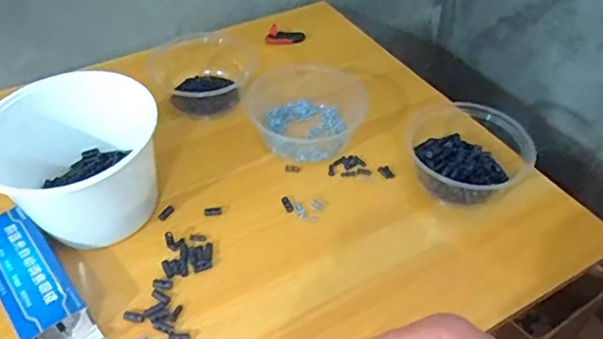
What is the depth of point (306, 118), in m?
0.628
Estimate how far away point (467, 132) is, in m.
0.564
